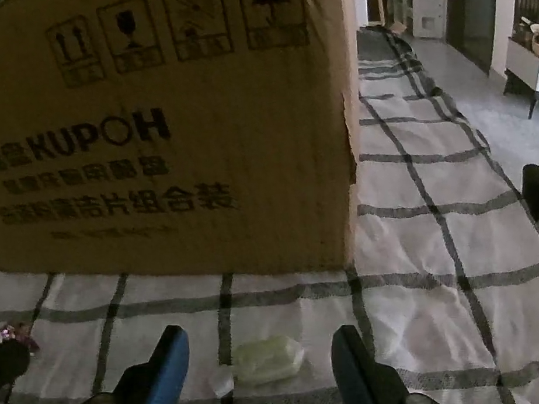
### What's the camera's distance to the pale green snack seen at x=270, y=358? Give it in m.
approx. 0.14 m

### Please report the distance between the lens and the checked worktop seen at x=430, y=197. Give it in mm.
approx. 194 mm

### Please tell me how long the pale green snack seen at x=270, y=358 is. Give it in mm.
approx. 32 mm

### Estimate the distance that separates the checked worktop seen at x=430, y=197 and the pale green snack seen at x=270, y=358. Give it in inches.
approx. 5 in

